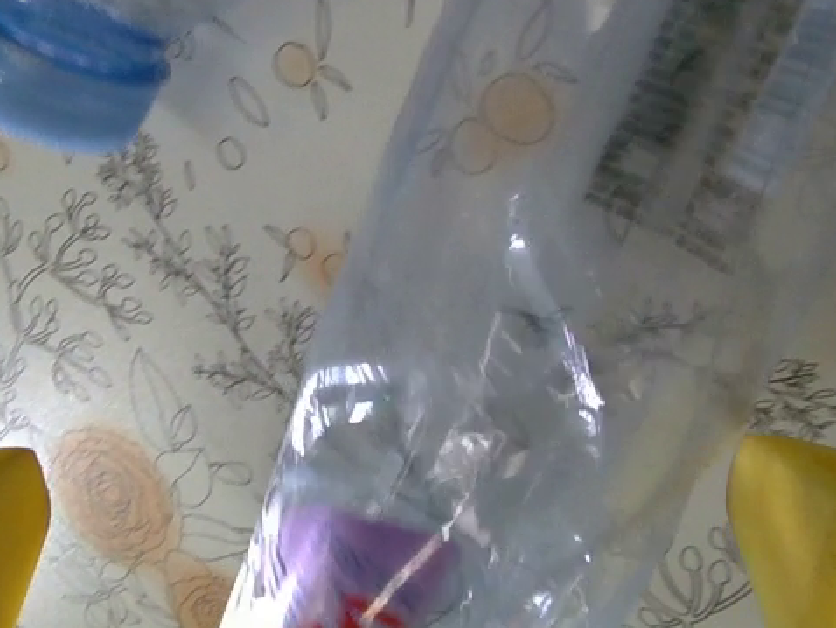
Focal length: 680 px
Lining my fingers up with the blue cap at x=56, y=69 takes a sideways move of 4.9 cm to the left.
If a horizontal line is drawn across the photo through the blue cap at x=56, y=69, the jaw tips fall below it.
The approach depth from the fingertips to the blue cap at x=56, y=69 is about 3.3 cm.
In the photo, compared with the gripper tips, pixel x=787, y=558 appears lower.
